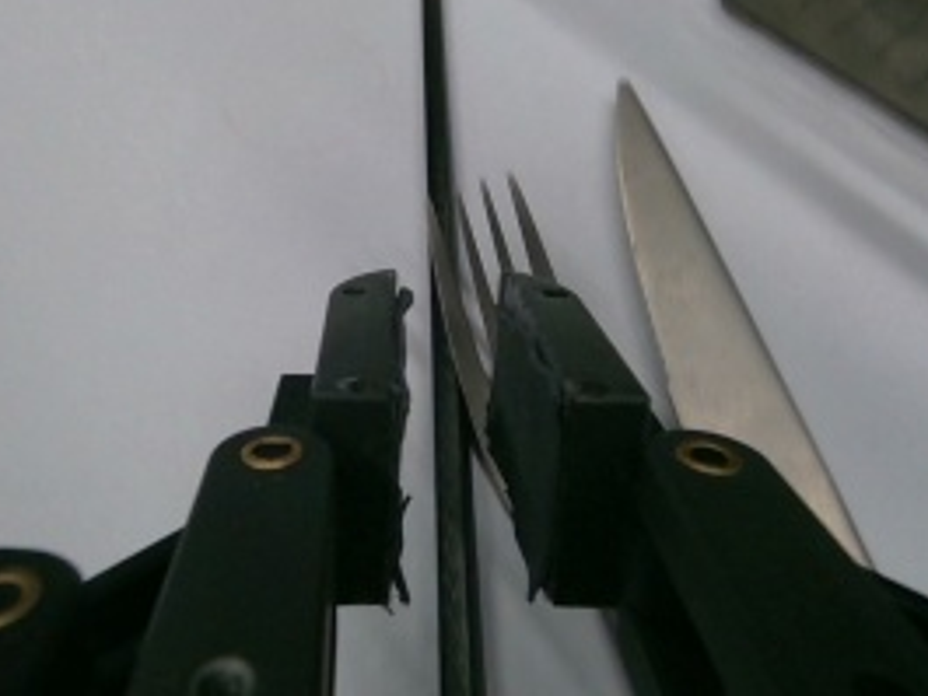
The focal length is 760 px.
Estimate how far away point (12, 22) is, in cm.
20.2
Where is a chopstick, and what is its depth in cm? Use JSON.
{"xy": [432, 68], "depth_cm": 17.9}
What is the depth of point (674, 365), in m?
0.137
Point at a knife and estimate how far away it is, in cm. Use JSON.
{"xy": [681, 257], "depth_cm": 14.7}
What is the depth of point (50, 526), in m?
0.134
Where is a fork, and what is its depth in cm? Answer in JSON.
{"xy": [474, 257], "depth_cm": 15.1}
